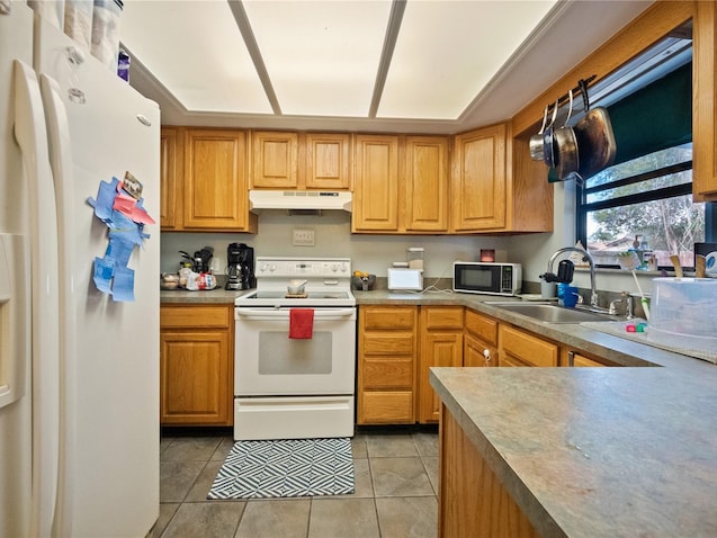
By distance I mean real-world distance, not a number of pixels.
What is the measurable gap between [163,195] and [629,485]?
280 centimetres

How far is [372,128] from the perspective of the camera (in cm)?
246

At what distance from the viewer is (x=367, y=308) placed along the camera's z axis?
2195mm

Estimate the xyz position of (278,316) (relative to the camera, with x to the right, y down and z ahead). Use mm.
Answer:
(-509, 305, 2065)

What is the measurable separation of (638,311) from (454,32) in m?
1.60

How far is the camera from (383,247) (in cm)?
284

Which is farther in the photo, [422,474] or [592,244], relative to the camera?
[592,244]

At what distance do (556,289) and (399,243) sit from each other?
124cm

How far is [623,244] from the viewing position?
1902mm

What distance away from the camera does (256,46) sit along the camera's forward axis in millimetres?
1532

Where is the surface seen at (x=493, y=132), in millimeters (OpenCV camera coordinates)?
(982, -994, 2358)

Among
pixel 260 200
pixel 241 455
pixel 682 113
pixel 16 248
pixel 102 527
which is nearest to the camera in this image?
pixel 16 248

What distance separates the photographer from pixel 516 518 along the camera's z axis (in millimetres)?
513

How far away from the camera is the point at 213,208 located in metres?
2.45

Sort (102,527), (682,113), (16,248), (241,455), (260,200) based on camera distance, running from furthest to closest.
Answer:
1. (260,200)
2. (241,455)
3. (682,113)
4. (102,527)
5. (16,248)

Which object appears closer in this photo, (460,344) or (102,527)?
(102,527)

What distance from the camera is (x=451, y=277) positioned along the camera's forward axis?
2.87 metres

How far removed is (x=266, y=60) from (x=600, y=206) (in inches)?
85.1

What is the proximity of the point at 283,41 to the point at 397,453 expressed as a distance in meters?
2.33

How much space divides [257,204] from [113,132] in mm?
1423

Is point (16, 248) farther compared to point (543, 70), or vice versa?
point (543, 70)

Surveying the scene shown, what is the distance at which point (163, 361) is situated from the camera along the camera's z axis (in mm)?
2090

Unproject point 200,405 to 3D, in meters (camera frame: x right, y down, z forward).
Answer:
(-1.03, 0.89, 2.12)
